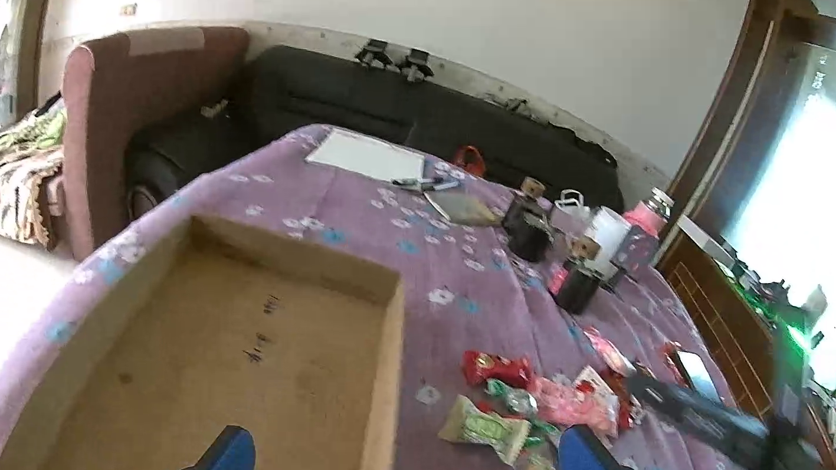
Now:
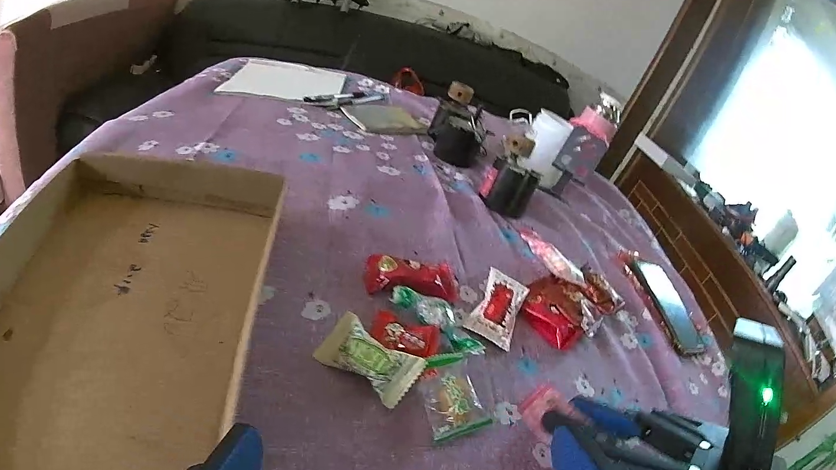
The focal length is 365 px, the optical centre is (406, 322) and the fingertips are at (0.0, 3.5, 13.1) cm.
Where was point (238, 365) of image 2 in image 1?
[384, 443]
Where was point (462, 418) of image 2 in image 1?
out of view
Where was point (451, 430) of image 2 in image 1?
out of view
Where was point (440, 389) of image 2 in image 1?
[528, 465]
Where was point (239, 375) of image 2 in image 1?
[389, 451]
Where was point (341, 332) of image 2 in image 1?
[459, 413]
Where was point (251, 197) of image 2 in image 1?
[367, 285]
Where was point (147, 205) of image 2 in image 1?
[262, 274]
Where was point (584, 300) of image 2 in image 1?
[634, 391]
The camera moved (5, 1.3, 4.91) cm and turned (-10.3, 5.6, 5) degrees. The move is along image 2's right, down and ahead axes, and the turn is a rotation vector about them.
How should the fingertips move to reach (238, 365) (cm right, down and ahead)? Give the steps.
Same point in image 1: (384, 443)
Lens distortion: too large to triangulate
Depth ~ 15.0 cm
Right of the camera ~ -7.5 cm
Down from the camera ~ 1.9 cm
Offset = (right, down, depth) - fingertips = (-7.5, 1.9, 15.0) - (0.0, 3.5, 13.1) = (-7.5, -1.6, 1.9) cm
If I closed now, would that point be between the fingertips? no
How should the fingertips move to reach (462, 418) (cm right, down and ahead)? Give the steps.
Same point in image 1: out of view, so can't triangulate
Depth ~ 19.9 cm
Right of the camera ~ 3.2 cm
Down from the camera ~ 5.5 cm
Offset = (right, down, depth) - fingertips = (3.2, 5.5, 19.9) - (0.0, 3.5, 13.1) = (3.2, 2.0, 6.8) cm
If I closed now, would that point be between the fingertips? no
